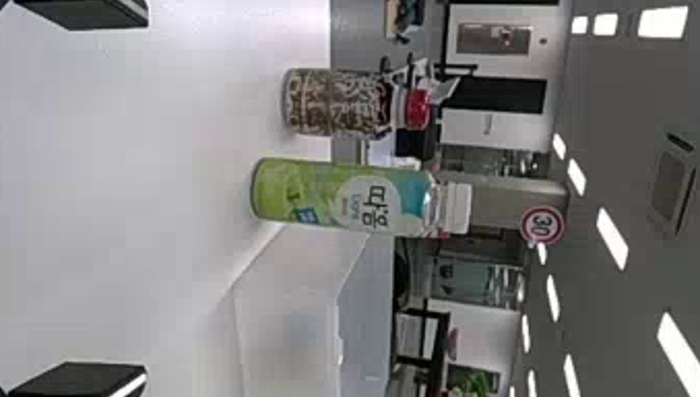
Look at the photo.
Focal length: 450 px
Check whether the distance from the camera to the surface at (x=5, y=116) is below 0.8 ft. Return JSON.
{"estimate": true}

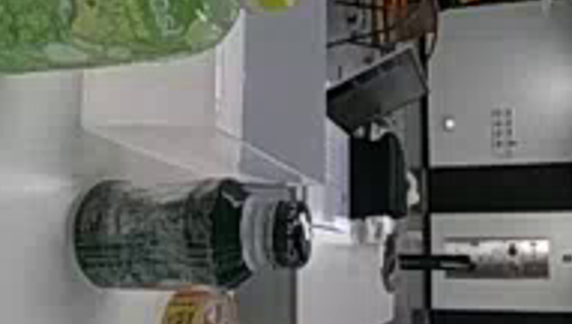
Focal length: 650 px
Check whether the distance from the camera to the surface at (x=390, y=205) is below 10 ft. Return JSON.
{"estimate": true}

